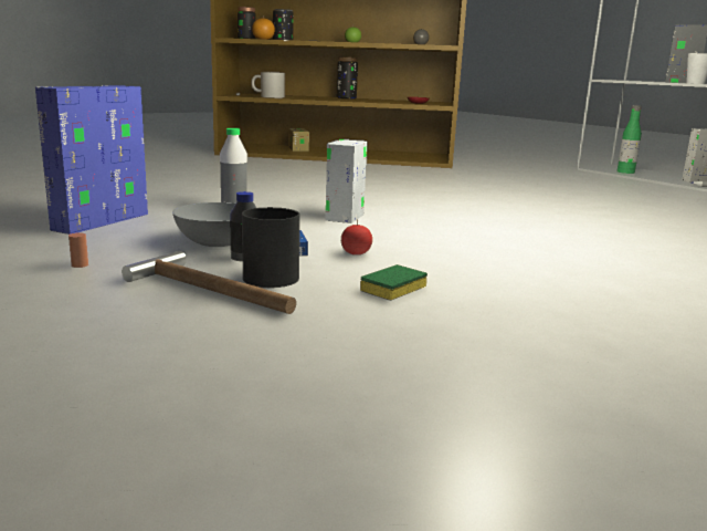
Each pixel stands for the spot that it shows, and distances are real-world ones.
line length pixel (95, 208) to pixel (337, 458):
37 inches
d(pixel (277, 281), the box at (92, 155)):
21 inches
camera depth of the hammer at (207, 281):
38 inches
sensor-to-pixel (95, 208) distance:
51 inches
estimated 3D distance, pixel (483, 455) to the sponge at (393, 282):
16 inches
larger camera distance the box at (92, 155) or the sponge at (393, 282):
the box
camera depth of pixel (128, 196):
54 inches
